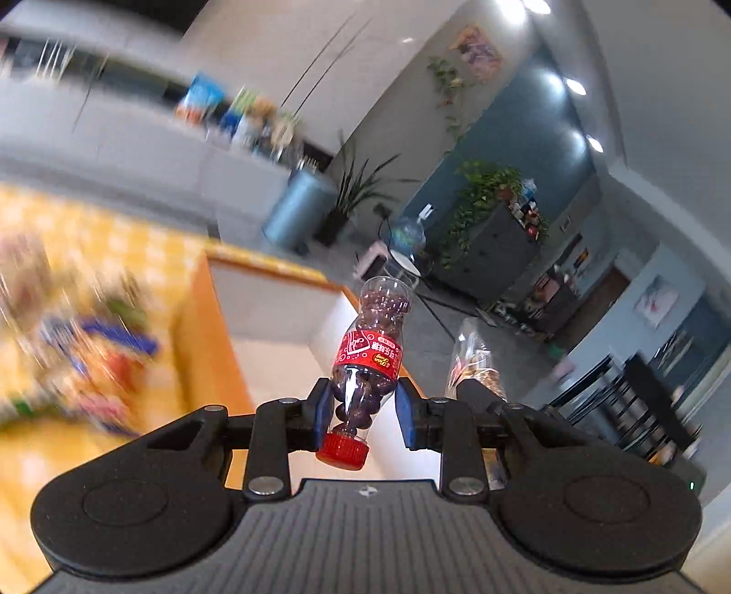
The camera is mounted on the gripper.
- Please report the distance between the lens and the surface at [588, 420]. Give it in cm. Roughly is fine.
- 193 centimetres
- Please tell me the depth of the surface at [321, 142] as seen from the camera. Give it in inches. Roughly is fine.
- 73 inches
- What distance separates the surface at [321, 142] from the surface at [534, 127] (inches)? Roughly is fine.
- 77 inches
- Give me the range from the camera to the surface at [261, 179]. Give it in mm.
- 1585 millimetres
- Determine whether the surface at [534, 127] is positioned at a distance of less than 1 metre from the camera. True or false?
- False
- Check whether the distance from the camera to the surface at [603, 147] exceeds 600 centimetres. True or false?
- False
